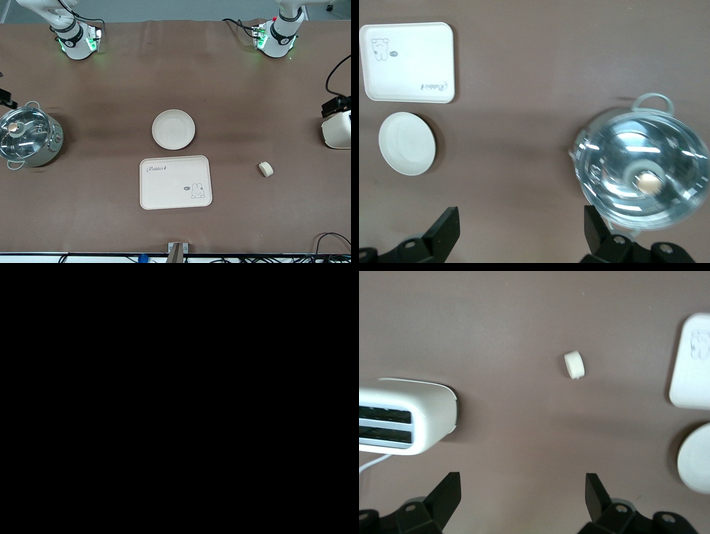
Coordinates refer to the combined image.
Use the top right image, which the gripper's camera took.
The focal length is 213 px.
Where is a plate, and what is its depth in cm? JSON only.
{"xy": [406, 143], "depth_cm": 67.7}
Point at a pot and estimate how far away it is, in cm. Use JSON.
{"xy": [633, 170], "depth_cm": 38.4}
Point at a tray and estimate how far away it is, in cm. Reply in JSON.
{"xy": [407, 61], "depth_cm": 62.5}
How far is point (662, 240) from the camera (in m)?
0.56
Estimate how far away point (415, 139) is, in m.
0.67
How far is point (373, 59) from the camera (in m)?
0.65
